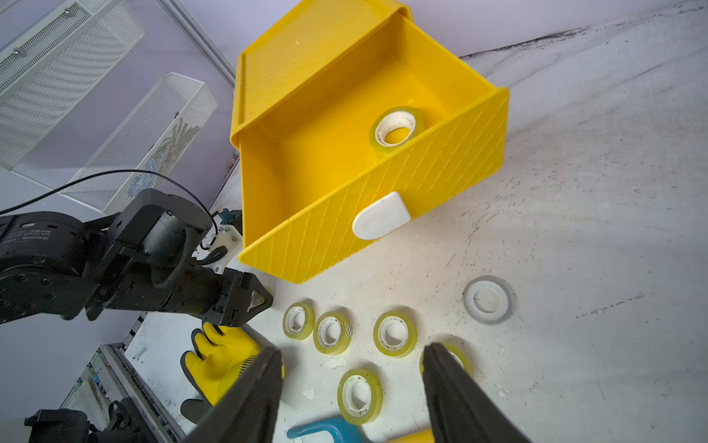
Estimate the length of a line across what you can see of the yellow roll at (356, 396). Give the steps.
Physical span ≈ 5.1 cm
Edges: (337, 396), (382, 396)
Span in the image = 382 - 337 = 45 px
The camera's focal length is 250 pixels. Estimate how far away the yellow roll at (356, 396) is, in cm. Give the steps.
Depth = focal length * physical span / span in the image = 250 * 5.1 / 45 = 28.3 cm
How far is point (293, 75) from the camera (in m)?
0.242
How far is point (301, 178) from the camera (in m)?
0.266
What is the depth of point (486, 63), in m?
0.441
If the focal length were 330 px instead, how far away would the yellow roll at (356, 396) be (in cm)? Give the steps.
Depth = focal length * physical span / span in the image = 330 * 5.1 / 45 = 37.4 cm
